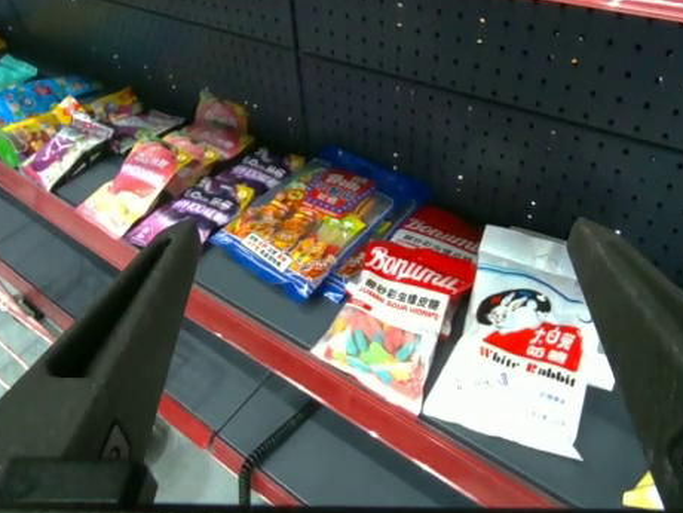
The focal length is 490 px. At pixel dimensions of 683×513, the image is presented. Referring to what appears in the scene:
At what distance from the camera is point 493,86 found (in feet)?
1.760

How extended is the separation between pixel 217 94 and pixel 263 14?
205 millimetres

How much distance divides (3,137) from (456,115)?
2.464 feet

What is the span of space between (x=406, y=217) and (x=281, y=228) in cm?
16.5

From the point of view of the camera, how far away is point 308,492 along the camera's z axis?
2.684 feet

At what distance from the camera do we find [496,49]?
510 millimetres

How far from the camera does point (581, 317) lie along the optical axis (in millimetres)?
481

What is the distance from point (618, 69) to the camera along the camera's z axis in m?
0.456

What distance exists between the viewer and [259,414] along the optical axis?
0.913m

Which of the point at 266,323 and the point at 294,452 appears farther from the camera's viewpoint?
the point at 294,452

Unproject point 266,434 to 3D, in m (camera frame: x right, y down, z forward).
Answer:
(-0.134, 0.323, 0.888)

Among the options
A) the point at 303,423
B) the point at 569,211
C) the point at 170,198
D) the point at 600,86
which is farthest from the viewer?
the point at 303,423

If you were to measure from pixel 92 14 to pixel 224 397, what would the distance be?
0.755m

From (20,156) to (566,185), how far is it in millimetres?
836

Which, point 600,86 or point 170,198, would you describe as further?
point 170,198

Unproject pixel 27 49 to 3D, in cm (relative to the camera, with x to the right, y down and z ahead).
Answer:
(-72.9, -48.0, 114.1)

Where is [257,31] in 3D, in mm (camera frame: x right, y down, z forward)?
(-117, -315, 689)

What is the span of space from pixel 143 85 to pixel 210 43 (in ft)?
0.840

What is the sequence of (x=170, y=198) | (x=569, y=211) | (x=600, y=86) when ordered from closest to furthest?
1. (x=600, y=86)
2. (x=569, y=211)
3. (x=170, y=198)

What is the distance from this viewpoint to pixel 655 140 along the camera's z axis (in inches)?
18.66

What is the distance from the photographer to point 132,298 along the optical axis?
0.300 feet

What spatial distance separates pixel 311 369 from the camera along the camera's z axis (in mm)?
517

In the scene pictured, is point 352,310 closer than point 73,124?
Yes
